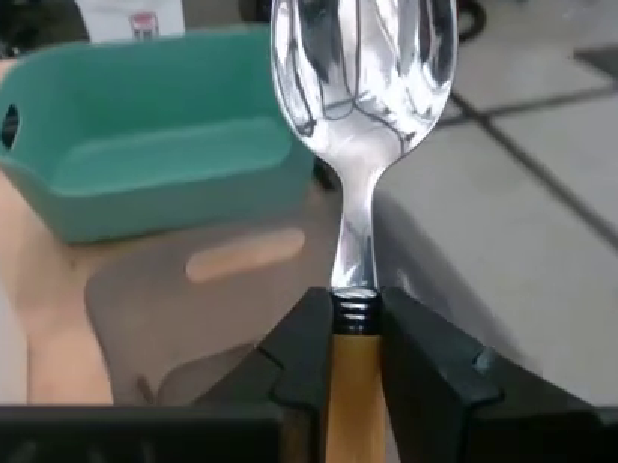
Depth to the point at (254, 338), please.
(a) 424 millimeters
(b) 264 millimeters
b
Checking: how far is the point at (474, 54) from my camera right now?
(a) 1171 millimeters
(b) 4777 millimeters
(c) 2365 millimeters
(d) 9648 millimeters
c
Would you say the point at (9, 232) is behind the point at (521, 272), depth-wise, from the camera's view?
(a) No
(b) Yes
a
